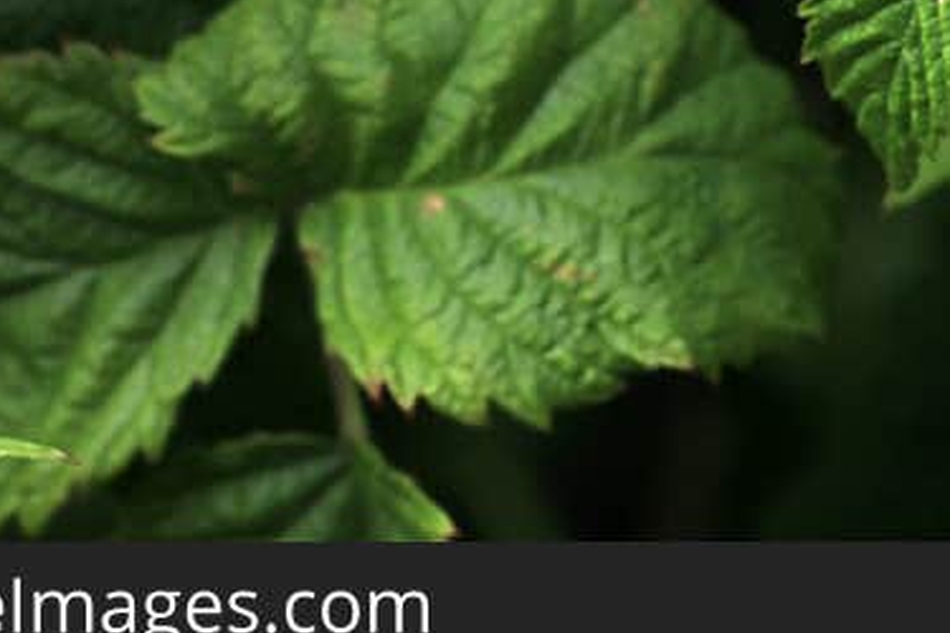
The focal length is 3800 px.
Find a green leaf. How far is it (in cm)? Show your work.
Pixel: (518, 163)
Edge pixels: (153, 72), (822, 249)
Size in pixels = sqrt((822 - 153)**2 + (249 - 72)**2) = 692 px
Actual size ~ 4.4 cm
Distance from the camera = focal length * actual size / size in pixels = 3800 * 4.4 / 692 = 24.2 cm
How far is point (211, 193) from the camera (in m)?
0.24
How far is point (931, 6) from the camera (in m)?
0.21
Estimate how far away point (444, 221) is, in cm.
24.2
